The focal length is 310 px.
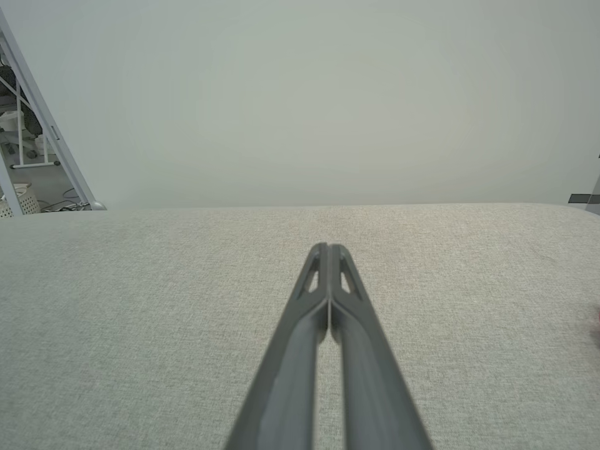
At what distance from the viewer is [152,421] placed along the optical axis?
215mm

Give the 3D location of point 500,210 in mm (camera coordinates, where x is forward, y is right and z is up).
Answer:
(416, 285, 21)

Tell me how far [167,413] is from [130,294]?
5.84 inches

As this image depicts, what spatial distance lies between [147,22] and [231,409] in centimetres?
66.2

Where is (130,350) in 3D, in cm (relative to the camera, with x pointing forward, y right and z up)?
(26.5, -14.3, -10.6)

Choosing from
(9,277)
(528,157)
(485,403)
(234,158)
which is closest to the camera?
(485,403)

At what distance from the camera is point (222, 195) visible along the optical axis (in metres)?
0.757

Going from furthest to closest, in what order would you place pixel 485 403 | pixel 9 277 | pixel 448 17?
pixel 448 17, pixel 9 277, pixel 485 403

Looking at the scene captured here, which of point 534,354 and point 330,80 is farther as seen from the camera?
point 330,80

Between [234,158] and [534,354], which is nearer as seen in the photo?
[534,354]

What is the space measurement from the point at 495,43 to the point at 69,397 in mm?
678

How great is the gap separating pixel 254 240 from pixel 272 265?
6.1cm

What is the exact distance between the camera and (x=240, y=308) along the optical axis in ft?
0.952

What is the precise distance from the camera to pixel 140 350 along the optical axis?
0.265 m

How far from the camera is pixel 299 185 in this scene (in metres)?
0.686

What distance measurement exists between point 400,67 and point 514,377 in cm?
48.6

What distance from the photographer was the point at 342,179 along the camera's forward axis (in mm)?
653

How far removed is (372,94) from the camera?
1.787 feet

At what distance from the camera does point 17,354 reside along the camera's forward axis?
277mm

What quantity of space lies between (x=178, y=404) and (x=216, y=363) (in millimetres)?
37

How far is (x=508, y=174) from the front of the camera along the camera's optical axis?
56.0 cm

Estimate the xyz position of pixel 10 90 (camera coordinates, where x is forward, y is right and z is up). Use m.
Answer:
(2.038, -1.919, 0.895)

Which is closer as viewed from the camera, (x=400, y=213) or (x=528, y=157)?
(x=400, y=213)
